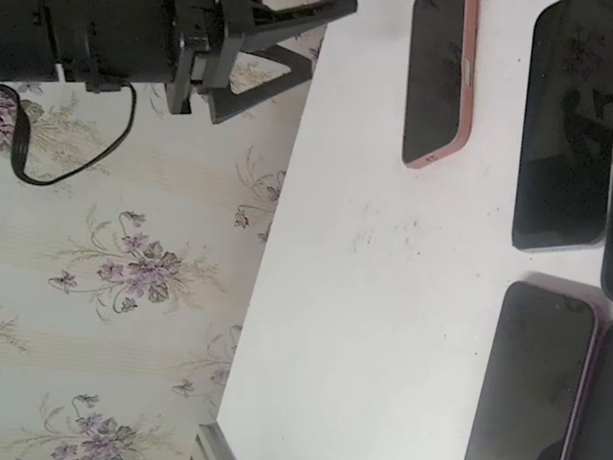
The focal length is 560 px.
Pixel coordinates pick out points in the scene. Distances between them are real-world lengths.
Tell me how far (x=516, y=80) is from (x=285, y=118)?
42.9 centimetres

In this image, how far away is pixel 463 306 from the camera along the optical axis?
36.1 centimetres

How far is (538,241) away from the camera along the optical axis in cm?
30.6

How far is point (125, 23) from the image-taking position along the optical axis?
0.339 meters

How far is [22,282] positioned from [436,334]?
0.499m

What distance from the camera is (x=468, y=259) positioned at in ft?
1.206

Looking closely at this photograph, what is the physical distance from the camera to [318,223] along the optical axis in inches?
23.28

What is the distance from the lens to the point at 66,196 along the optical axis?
0.697 meters

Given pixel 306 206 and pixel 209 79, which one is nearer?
pixel 209 79

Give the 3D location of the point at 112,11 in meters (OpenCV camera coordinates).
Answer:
(-0.094, -0.104, 0.336)

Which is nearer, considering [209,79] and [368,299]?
[209,79]

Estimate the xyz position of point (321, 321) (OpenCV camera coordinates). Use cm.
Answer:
(1.9, 8.2, 54.0)

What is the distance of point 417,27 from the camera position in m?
0.475

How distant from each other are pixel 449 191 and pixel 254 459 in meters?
0.362

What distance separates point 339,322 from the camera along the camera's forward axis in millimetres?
507

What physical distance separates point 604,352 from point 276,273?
1.478 feet

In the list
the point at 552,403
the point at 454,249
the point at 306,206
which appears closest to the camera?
the point at 552,403

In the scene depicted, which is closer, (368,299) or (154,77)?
(154,77)

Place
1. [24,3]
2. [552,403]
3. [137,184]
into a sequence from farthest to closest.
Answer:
[137,184], [24,3], [552,403]

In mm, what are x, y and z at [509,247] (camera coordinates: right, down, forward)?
(129, 10, 335)

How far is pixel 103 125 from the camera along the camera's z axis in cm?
69.8

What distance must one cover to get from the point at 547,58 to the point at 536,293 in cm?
13.9

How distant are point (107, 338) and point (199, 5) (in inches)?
19.61
